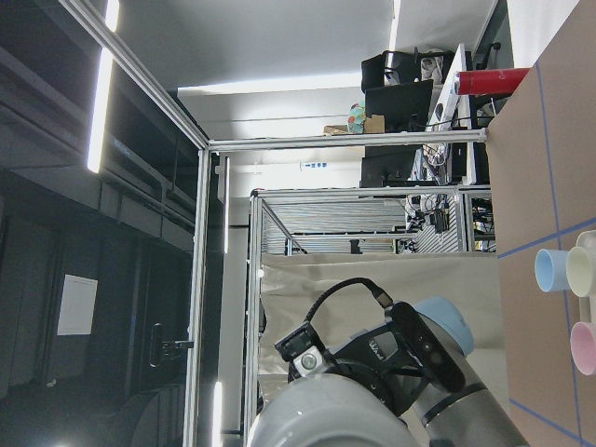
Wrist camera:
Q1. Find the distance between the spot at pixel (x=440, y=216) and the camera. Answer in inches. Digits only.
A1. 83.9

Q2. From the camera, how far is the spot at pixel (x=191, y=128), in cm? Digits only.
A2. 129.5

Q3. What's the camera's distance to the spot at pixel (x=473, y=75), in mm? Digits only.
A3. 1190

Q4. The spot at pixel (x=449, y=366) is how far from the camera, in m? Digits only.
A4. 0.350

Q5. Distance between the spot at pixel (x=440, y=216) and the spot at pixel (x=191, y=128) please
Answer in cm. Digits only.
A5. 134.7

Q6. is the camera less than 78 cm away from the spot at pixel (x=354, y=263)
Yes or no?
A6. No.

